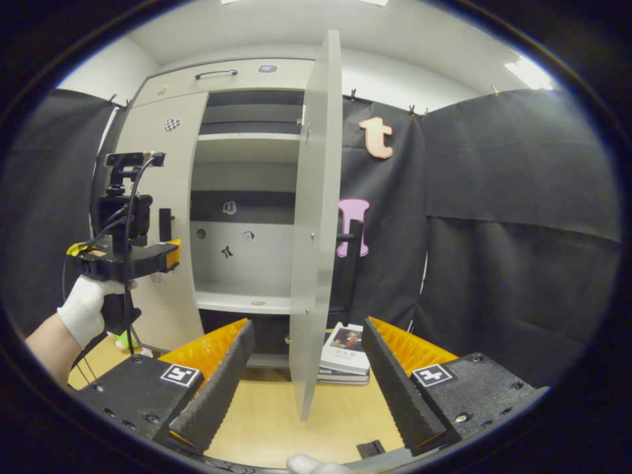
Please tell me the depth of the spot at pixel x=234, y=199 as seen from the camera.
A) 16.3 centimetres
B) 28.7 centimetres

B)

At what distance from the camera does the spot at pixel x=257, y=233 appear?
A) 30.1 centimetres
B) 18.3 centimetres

A)

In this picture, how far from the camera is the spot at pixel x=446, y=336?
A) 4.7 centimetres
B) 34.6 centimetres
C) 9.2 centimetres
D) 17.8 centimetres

B)

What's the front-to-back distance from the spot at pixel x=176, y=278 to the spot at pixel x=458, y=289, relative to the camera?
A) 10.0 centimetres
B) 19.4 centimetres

B)

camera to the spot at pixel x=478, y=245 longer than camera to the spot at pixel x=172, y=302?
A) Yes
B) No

A)

